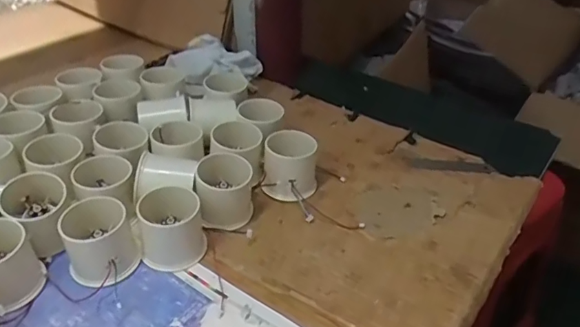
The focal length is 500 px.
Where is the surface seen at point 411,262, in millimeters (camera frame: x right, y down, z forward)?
(105, 85, 431)

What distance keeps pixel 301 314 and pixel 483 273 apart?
0.16m

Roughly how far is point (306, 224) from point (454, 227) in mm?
140

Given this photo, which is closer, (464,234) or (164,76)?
(464,234)

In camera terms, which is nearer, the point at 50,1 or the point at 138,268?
the point at 138,268

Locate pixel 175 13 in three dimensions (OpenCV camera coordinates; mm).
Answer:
(-160, -209, 700)

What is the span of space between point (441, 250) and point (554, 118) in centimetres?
86.7

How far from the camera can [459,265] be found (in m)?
0.43

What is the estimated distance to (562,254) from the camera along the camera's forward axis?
4.251 feet

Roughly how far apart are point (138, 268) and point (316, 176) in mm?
201

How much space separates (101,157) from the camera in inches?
18.30

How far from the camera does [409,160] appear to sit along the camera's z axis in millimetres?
560

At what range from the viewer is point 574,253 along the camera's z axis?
1.28m

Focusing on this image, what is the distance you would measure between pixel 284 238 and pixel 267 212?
0.04 meters

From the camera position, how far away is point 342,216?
1.551ft

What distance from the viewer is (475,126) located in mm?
634

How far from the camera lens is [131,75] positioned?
23.34 inches

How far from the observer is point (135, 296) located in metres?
0.40

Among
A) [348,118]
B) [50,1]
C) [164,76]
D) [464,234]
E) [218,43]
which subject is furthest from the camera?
[50,1]

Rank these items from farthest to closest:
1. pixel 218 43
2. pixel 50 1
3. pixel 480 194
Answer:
pixel 50 1
pixel 218 43
pixel 480 194

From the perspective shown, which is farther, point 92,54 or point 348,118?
point 92,54

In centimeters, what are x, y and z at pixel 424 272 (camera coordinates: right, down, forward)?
(11.4, 9.2, 42.3)

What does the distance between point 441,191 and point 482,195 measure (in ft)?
0.14
